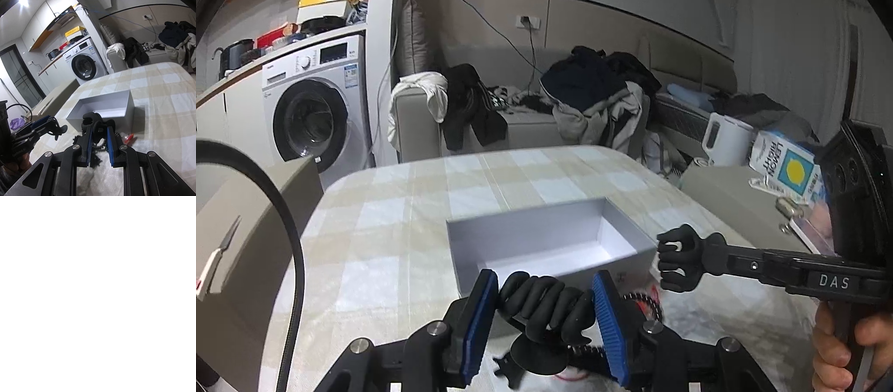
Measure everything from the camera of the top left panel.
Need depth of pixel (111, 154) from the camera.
7.1 centimeters.
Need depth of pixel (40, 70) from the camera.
217.5 centimeters.
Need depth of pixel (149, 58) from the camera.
90.1 centimeters.
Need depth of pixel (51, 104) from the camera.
54.8 centimeters.
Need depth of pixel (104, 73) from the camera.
147.9 centimeters.
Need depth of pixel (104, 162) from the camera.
16.9 centimeters.
